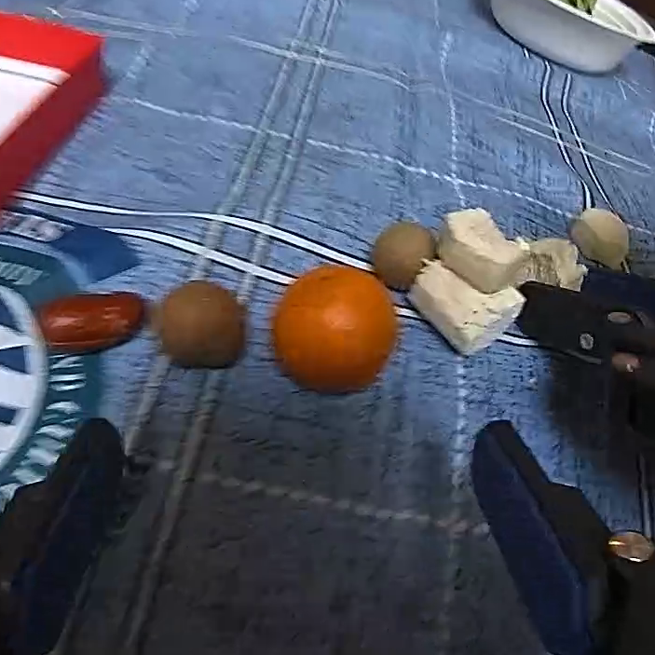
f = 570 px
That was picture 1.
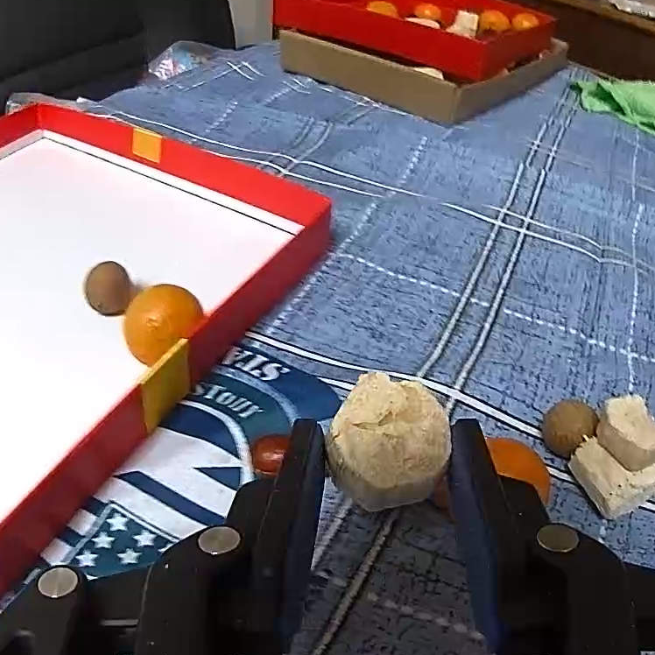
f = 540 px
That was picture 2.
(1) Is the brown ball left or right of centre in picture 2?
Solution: Left
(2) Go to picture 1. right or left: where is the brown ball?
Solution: Left
